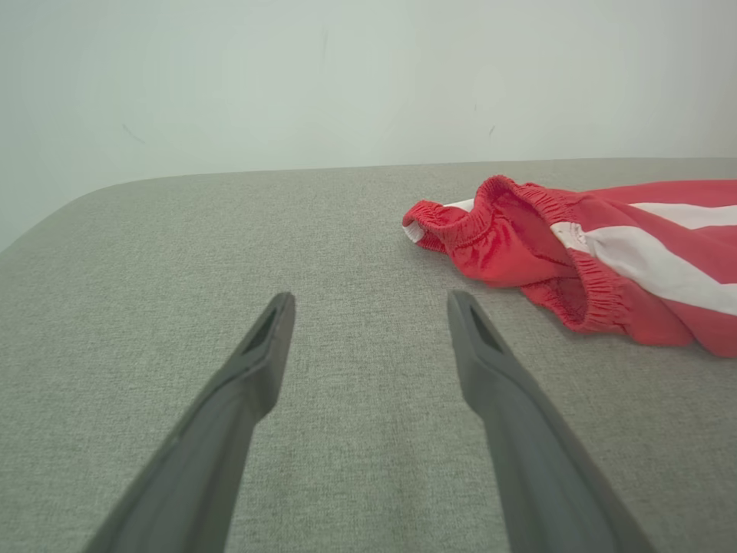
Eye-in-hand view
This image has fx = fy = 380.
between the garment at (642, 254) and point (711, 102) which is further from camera point (711, 102)
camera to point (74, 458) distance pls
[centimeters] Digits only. 17.1
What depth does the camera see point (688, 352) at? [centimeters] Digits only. 21.2
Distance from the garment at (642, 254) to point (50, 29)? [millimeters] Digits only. 768
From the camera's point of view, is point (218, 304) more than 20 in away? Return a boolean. False
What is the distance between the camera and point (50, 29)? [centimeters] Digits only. 51.7
